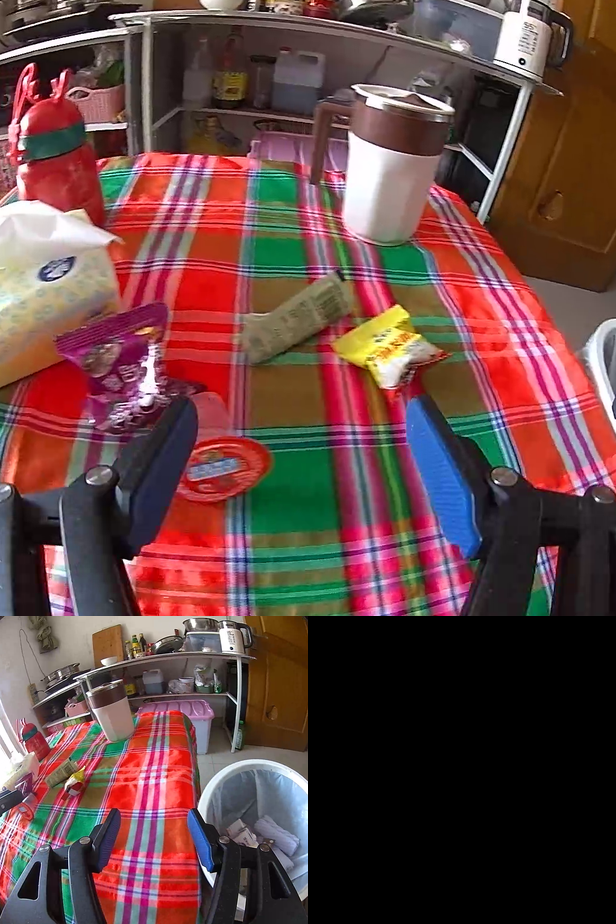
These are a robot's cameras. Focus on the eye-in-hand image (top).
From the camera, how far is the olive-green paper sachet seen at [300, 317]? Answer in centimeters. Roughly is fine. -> Maybe 23 cm.
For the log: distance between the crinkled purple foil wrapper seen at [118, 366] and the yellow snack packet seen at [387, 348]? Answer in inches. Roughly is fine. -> The distance is about 6 in.
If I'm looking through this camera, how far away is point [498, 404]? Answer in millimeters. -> About 216 mm.
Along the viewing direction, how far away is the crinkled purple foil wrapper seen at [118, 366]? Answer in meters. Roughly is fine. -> Maybe 0.16 m.
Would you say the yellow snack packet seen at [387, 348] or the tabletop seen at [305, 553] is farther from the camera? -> The yellow snack packet is deeper.
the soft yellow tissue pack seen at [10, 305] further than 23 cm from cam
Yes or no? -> no
